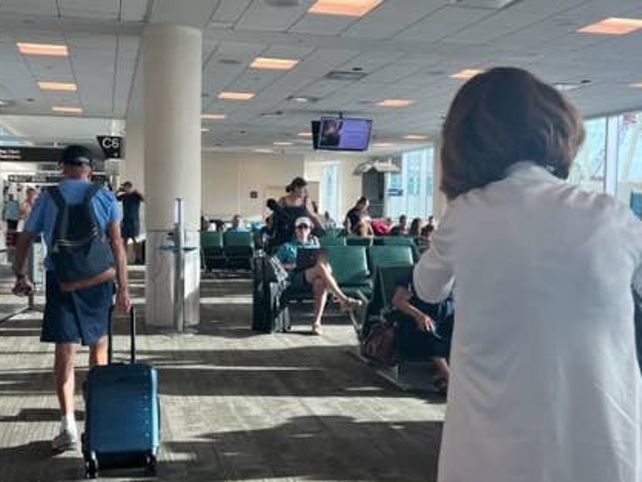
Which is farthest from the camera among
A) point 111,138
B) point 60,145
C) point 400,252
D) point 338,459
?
point 60,145

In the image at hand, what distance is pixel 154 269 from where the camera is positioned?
8397 millimetres

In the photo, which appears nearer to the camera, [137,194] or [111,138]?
[137,194]

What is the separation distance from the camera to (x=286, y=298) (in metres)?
8.02

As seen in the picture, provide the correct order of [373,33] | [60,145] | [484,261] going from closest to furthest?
[484,261] → [373,33] → [60,145]

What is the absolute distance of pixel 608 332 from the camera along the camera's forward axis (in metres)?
1.15

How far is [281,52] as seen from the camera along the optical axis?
10.6 m

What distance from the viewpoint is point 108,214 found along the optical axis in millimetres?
4014

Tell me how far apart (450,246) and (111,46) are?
31.4 feet

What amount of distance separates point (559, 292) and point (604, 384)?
0.16 metres

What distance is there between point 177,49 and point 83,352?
3864 millimetres

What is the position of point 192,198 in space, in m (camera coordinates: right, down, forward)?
(-1.55, -0.51, 8.76)

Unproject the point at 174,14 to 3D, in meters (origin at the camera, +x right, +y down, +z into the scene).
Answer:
(-1.63, -2.52, 8.05)

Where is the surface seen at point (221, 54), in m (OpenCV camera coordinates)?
(-1.45, -2.73, 10.64)

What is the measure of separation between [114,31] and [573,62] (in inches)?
267

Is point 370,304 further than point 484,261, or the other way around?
point 370,304

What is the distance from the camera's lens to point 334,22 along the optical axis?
8780mm

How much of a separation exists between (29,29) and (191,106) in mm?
2341

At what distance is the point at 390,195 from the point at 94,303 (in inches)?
1174

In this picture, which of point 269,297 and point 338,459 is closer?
point 338,459

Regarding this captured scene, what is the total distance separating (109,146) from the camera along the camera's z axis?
19311 millimetres

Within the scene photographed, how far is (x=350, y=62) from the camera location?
441 inches

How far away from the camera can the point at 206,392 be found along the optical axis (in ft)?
17.6
